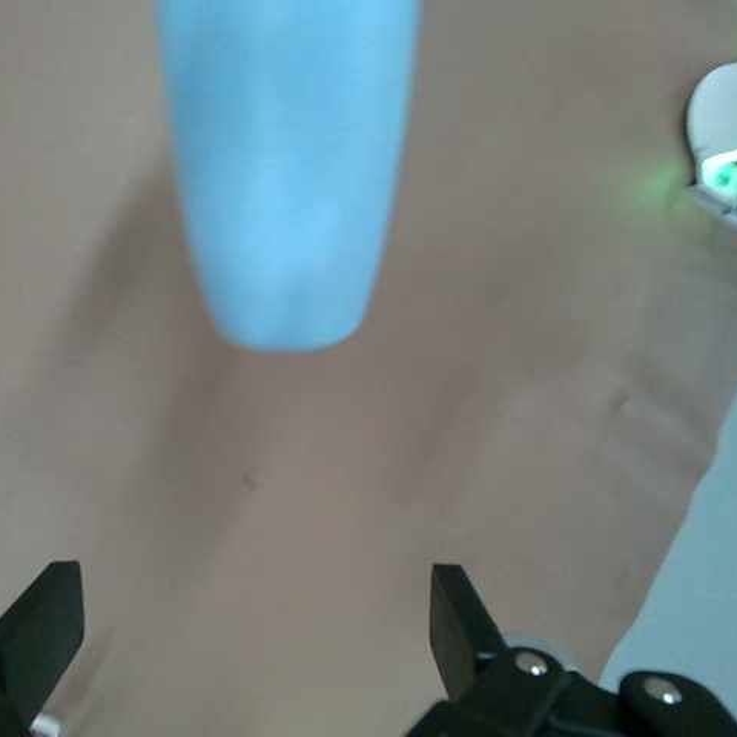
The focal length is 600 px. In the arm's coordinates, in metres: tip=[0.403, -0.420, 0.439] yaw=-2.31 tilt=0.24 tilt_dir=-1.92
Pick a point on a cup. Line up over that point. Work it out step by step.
Cup: at (284, 171)
Spot straight below the gripper: (185, 440)
Offset right in the picture ≈ 0.026 m
Offset up in the picture ≈ 0.145 m
Picture right, in the arm's axes = (cos(yaw), sin(yaw)) = (cos(-2.31), sin(-2.31)) = (-0.674, -0.739)
Picture up, in the arm's axes = (-sin(yaw), cos(yaw)) = (0.739, -0.674)
Move = offset right × picture right + offset up × picture up = 0.026 × (-0.674, -0.739) + 0.145 × (0.739, -0.674) = (0.090, -0.117) m
Goal = tip + move = (0.403, -0.420) + (0.090, -0.117) = (0.493, -0.537) m
Length of the move = √(0.090² + (-0.117)²) = 0.148 m
Lined up to begin with (within 0.02 m)? 0.148 ≥ 0.02, so no
